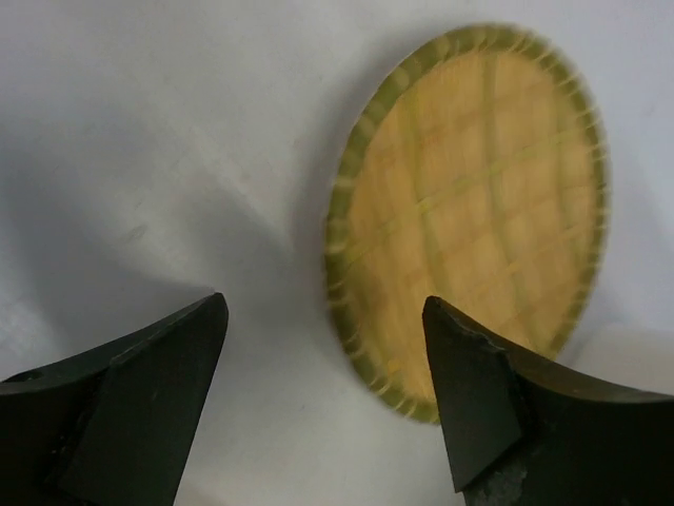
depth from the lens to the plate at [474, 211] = 0.19 metres
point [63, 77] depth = 0.11 metres
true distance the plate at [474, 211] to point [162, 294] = 0.14 metres
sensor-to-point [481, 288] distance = 0.20 metres
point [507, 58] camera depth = 0.17 metres
